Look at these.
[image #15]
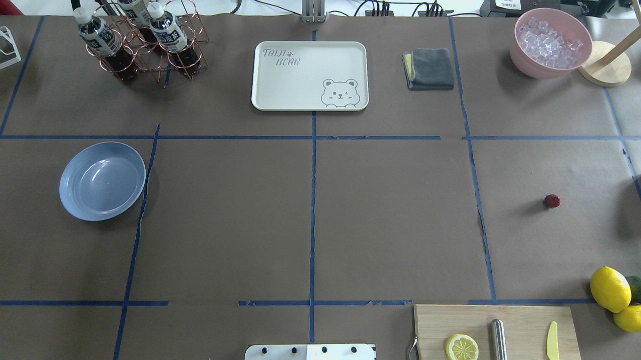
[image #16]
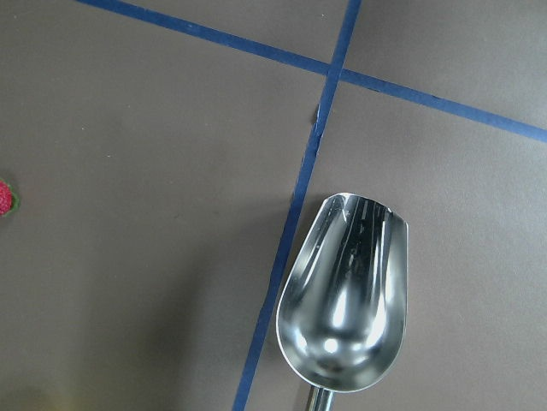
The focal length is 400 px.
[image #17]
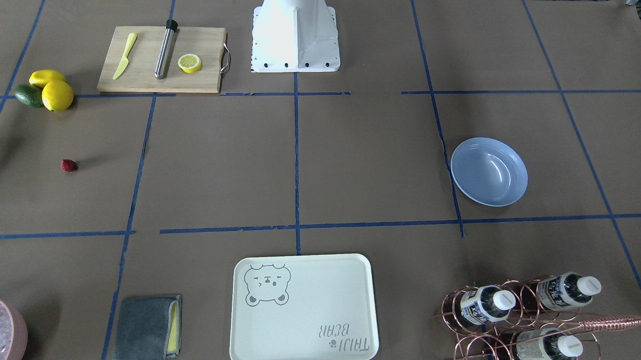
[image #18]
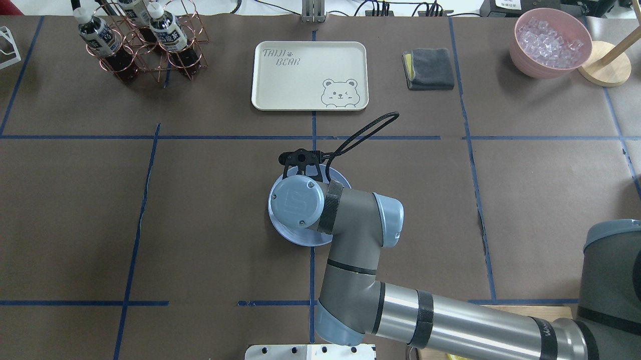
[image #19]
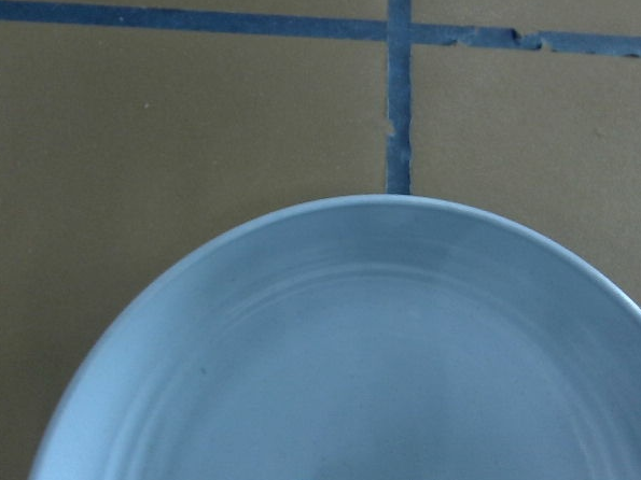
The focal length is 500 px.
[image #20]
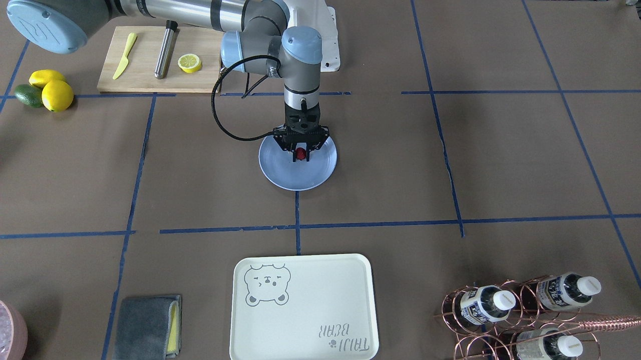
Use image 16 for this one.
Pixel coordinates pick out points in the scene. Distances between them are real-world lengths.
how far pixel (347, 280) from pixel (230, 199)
0.113 meters

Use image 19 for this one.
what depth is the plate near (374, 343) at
0.171 meters

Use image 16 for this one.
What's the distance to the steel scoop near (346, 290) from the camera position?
0.304 meters

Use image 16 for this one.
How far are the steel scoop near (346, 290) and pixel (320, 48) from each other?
0.196 meters

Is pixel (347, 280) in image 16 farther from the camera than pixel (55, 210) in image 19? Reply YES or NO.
YES

